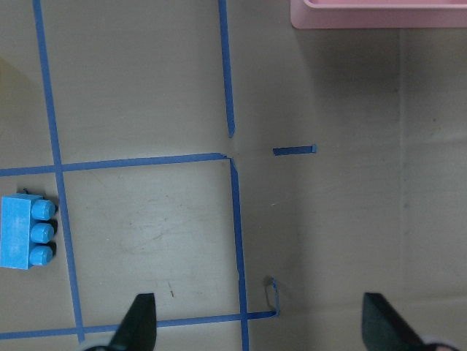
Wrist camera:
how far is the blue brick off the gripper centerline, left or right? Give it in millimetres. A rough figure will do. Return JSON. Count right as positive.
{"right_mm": -289}
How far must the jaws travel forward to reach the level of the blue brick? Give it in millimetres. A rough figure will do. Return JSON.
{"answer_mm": 275}
